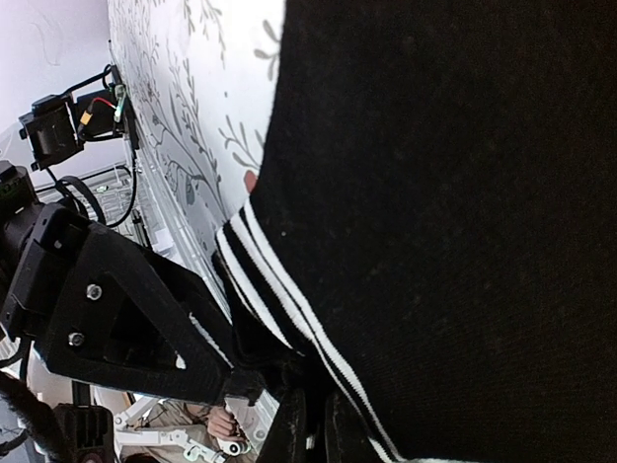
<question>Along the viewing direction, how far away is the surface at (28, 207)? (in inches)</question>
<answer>The surface at (28, 207) sits about 6.8 inches away.</answer>
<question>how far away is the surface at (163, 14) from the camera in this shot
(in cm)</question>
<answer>The surface at (163, 14) sits about 13.0 centimetres away.</answer>
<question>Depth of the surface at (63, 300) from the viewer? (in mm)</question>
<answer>Maybe 107 millimetres.</answer>
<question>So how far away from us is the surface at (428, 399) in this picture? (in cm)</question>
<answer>Close to 5.7 centimetres.</answer>
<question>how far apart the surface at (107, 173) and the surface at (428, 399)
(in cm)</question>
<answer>Straight line: 81.4 centimetres.</answer>
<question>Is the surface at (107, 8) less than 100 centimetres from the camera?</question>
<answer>Yes.</answer>
